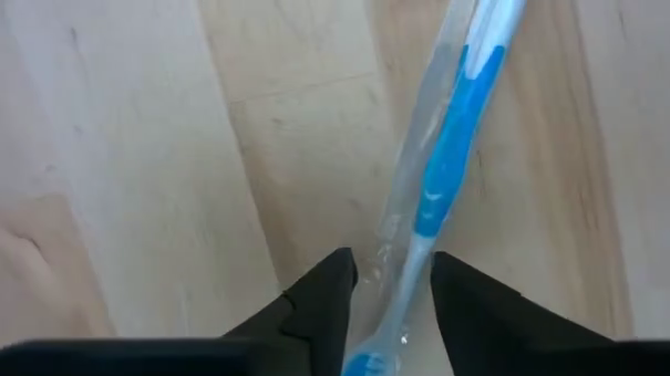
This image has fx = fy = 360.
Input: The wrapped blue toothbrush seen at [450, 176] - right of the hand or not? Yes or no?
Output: Yes
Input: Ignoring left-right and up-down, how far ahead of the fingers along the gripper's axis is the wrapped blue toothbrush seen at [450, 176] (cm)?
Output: To be level with the wrapped blue toothbrush seen at [450, 176], the gripper must still advance 2.3 cm.
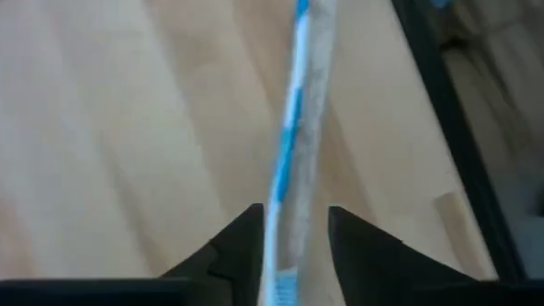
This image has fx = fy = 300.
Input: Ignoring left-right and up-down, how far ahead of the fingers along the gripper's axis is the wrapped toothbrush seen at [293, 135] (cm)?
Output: To be level with the wrapped toothbrush seen at [293, 135], the gripper must still advance 10.3 cm.
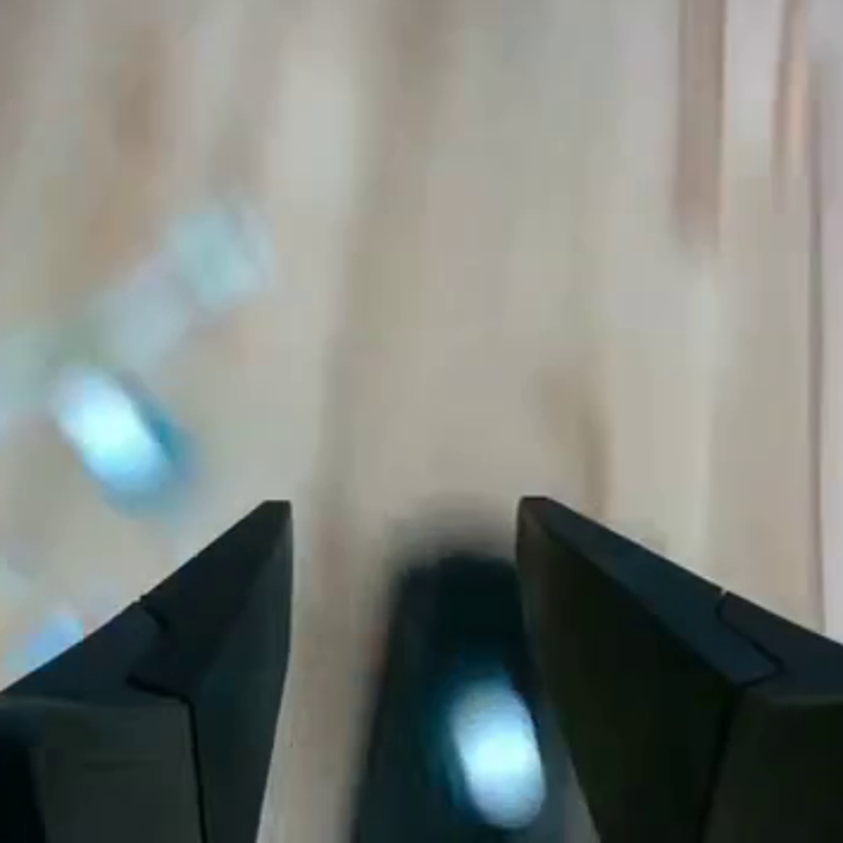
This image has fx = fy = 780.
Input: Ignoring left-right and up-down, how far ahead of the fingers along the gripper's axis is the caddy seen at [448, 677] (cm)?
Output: To be level with the caddy seen at [448, 677], the gripper must still advance 16.6 cm.
